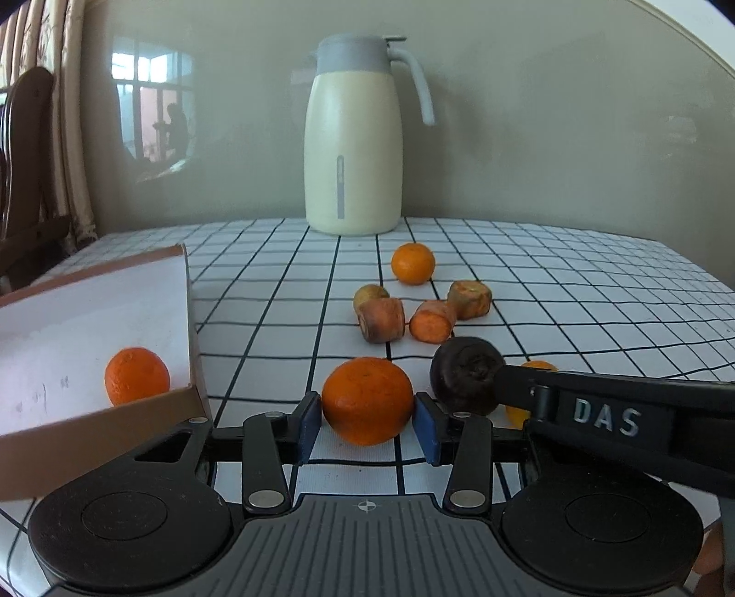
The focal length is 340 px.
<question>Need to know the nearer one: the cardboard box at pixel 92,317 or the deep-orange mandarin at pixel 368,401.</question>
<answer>deep-orange mandarin</answer>
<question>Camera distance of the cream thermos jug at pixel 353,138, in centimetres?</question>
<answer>36.7</answer>
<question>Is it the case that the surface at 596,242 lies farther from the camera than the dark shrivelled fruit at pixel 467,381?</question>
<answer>Yes</answer>
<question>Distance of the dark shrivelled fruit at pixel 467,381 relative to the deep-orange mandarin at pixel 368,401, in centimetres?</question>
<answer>5.9</answer>
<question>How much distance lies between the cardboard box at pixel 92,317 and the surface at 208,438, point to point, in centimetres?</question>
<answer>26.4</answer>
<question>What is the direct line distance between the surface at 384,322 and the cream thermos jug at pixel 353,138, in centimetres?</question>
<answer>26.6</answer>
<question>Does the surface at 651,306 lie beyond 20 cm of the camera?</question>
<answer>Yes</answer>
